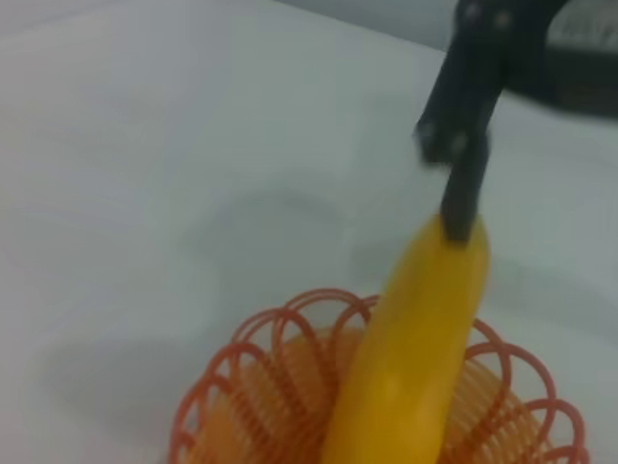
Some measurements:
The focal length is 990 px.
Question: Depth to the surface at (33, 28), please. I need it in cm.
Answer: Approx. 72.9 cm

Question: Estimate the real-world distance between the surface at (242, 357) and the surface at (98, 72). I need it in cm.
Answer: Approx. 37.8 cm

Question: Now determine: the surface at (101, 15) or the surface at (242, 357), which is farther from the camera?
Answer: The surface at (101, 15)

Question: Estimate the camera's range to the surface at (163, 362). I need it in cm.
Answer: Approx. 39.6 cm

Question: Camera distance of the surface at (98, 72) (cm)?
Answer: Approx. 67.9 cm

